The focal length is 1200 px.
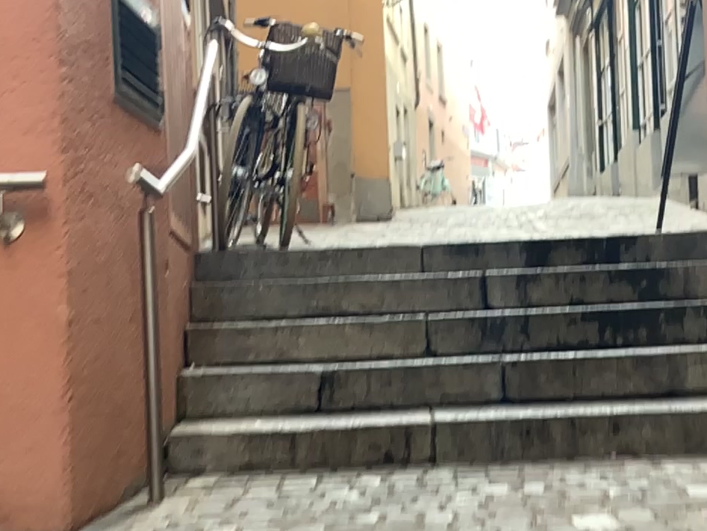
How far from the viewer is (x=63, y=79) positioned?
2941mm

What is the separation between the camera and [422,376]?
4.14m

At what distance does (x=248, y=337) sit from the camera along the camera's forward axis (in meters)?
4.46

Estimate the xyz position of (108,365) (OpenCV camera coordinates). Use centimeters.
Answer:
(-64, 26, 315)

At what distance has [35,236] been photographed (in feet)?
9.35

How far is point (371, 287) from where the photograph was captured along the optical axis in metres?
4.74

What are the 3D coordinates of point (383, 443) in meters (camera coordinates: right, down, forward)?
(0.09, 0.55, 3.70)

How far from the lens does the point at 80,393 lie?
2977 millimetres

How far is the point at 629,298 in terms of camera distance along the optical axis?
4.59 metres

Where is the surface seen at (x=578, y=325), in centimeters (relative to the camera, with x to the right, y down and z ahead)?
(85, 23, 447)

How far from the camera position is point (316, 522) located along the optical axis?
284 centimetres

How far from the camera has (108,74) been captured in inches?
130
